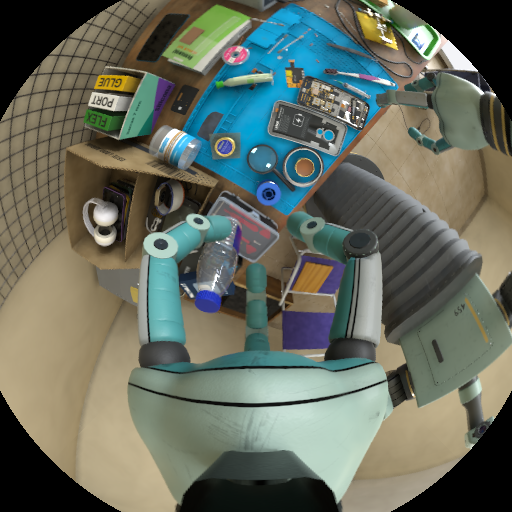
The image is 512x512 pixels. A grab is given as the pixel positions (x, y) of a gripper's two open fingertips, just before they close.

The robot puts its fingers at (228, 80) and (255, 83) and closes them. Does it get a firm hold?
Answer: No

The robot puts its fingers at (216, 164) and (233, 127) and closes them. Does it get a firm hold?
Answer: Yes

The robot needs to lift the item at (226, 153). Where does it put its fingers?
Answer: [[250, 90], [261, 71]]

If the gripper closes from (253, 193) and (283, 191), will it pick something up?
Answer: Yes

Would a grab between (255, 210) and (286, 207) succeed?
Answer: No

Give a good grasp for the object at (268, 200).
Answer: [[252, 193], [284, 189]]

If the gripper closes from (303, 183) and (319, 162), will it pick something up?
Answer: No

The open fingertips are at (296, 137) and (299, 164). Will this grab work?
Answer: No

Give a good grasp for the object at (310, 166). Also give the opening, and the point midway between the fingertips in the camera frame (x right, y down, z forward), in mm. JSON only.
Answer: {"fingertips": [[294, 177], [312, 155]], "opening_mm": 60, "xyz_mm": [97, -183, 316]}

